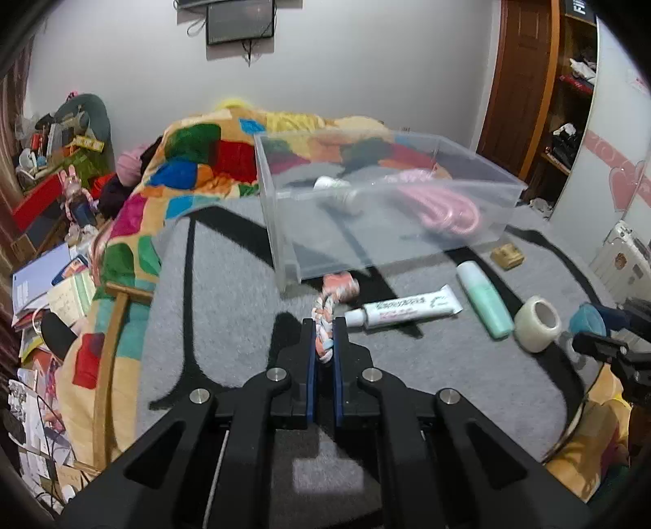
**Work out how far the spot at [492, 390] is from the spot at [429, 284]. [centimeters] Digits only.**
9.7

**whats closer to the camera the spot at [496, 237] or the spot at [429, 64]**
spot at [496, 237]

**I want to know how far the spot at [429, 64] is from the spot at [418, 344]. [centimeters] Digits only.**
215.6

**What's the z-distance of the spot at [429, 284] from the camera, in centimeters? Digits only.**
18.7

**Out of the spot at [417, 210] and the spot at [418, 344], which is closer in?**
spot at [418, 344]

